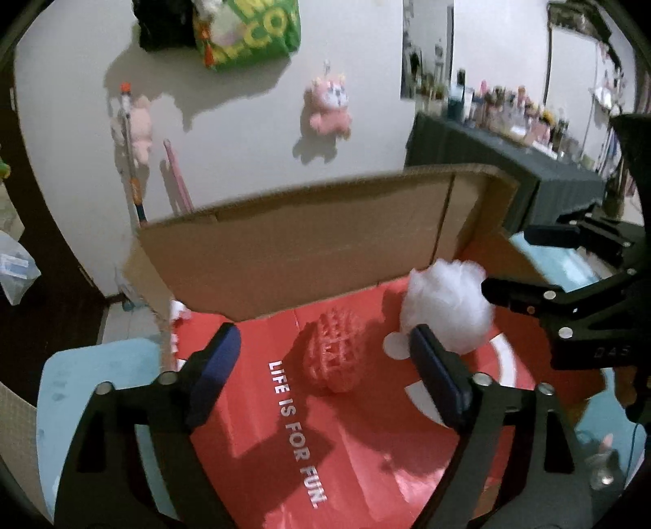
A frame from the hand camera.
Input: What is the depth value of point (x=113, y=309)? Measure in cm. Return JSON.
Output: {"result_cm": 108.6}
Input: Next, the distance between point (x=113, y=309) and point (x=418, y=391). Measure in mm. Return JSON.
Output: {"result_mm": 1616}
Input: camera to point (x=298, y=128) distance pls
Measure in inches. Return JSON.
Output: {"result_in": 34.9}
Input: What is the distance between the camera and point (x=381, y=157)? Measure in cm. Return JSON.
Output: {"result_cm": 107.7}
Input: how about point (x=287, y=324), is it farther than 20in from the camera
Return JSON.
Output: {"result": false}
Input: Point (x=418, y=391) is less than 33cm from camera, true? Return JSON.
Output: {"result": true}
